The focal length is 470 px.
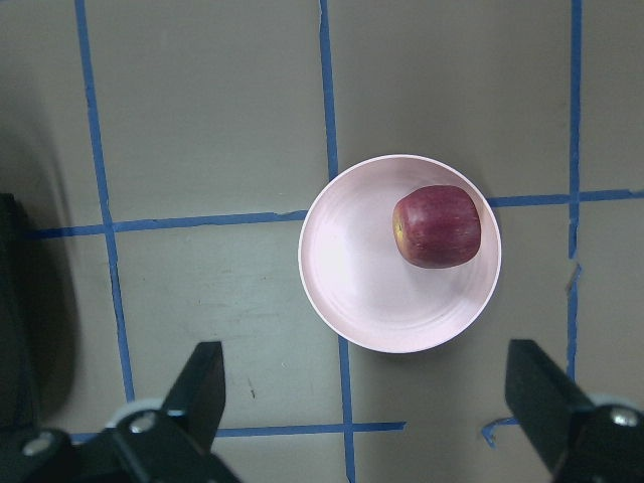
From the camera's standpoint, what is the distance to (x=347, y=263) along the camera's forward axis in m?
0.479

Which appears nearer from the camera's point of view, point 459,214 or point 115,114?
point 459,214

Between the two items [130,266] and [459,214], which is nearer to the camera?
[459,214]

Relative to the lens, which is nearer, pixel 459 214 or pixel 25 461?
pixel 25 461

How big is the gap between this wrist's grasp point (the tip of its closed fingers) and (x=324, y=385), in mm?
369

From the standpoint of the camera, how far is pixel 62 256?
19.56 inches

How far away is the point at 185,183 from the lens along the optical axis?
0.481 metres

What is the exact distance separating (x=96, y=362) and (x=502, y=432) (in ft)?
1.471

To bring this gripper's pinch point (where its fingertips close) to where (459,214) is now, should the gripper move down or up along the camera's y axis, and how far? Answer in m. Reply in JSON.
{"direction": "up", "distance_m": 0.060}

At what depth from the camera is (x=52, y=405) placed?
0.523 metres

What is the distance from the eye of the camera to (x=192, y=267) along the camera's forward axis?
0.494 m

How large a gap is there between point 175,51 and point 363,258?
0.907 ft

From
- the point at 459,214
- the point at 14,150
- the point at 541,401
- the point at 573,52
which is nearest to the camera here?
the point at 541,401

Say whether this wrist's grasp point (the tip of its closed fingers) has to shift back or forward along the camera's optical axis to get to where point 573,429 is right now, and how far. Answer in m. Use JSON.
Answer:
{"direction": "back", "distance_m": 0.050}

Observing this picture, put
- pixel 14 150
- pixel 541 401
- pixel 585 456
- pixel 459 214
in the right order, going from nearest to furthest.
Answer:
pixel 585 456
pixel 541 401
pixel 459 214
pixel 14 150

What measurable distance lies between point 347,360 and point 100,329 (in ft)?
0.882

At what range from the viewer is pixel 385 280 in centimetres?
48.0

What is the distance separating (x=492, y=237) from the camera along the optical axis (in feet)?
1.481

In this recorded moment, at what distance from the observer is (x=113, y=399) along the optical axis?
51.9 cm

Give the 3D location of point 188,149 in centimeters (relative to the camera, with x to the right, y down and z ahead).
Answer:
(-14.3, -9.1, 47.6)

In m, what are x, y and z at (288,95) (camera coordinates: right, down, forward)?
(-0.041, -0.143, 0.465)

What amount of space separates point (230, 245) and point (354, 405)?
0.714 ft

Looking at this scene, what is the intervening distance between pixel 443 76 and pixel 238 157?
216 mm

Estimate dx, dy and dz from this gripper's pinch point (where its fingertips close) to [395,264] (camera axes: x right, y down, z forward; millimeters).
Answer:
(55, -14, 318)

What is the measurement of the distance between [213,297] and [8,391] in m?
0.233

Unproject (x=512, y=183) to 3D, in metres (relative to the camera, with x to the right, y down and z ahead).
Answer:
(0.182, -0.056, 0.469)

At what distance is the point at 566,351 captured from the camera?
493 mm
